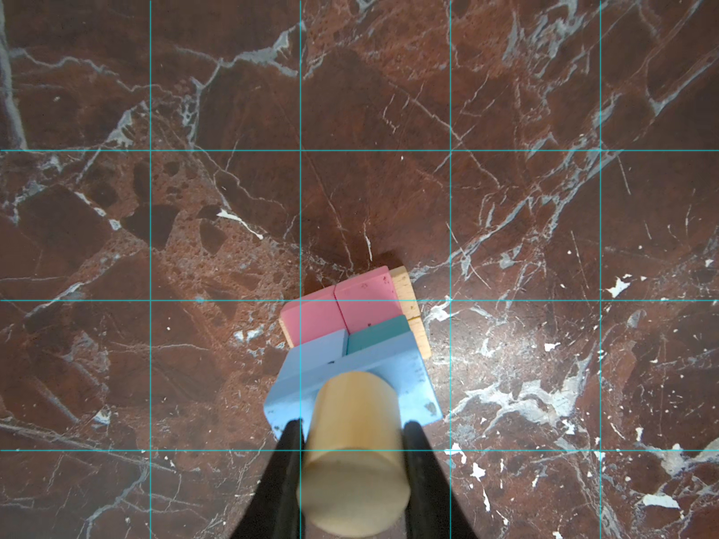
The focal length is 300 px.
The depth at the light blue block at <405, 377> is 0.106 metres.
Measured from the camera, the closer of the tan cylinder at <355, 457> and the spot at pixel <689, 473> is the tan cylinder at <355, 457>.
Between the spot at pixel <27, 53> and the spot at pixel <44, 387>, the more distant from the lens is the spot at pixel <44, 387>.
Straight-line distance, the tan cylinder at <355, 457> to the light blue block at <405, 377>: 0.036 metres.
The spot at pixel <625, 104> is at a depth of 0.154 metres.
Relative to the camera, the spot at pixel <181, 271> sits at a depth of 0.176 metres.
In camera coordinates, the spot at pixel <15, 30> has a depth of 0.150 metres.
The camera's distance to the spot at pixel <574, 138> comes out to 0.158 metres.
